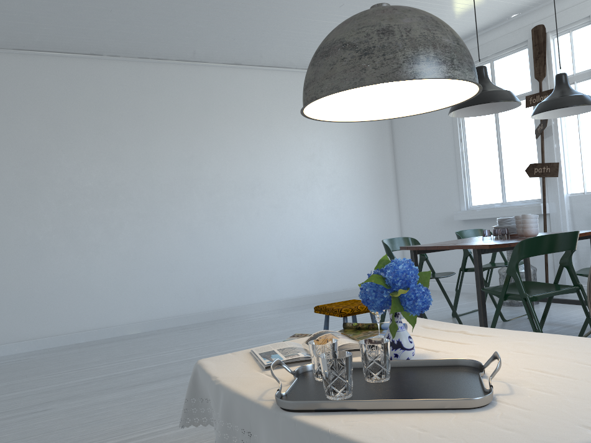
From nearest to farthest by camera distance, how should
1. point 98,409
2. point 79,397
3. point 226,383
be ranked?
1. point 226,383
2. point 98,409
3. point 79,397

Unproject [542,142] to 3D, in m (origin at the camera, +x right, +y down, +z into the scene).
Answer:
(3.03, -0.97, 6.81)

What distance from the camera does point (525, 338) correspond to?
2047 mm

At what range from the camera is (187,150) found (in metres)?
7.73

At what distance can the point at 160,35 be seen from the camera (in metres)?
6.69

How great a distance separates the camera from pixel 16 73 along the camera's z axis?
265 inches

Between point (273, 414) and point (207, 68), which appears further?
point (207, 68)

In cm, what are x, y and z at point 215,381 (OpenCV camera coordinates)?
(-27, 54, 187)

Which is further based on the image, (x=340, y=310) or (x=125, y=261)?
(x=125, y=261)

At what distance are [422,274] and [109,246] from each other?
6.01m

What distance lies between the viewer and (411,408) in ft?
4.54

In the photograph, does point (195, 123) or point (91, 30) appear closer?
point (91, 30)

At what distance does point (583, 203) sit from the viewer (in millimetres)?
6619

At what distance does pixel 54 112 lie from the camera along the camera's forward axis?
691cm

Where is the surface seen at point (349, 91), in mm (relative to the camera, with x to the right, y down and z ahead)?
(208, -502, 2129)

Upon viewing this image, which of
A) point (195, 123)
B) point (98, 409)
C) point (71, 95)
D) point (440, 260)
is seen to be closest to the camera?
point (98, 409)

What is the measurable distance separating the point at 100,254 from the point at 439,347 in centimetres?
590

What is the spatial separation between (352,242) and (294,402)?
24.9 ft

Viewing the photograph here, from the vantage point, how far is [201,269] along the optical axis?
7.73 metres

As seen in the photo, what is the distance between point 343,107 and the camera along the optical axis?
2.13 m

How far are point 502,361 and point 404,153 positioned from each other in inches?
306

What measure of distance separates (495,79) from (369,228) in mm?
3002

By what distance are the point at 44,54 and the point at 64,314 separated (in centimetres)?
325
